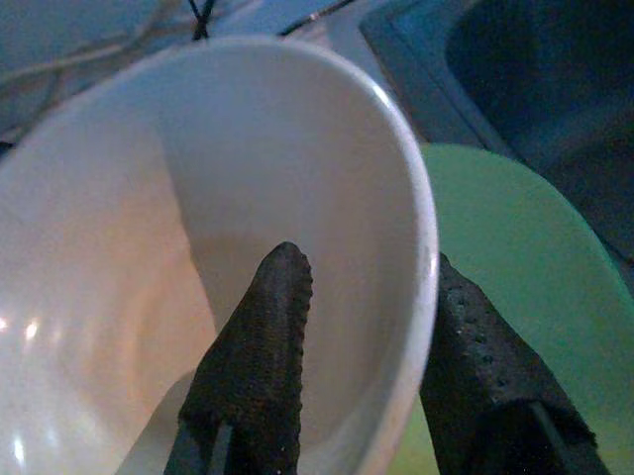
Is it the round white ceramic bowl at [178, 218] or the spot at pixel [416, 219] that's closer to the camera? The spot at pixel [416, 219]
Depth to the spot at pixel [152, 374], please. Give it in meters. 0.134 meters
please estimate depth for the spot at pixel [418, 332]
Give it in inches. 2.6 inches
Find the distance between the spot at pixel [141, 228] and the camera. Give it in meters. 0.145 meters
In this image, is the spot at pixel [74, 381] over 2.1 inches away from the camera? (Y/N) Y
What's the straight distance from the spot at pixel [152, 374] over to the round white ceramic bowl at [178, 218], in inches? 2.2 inches
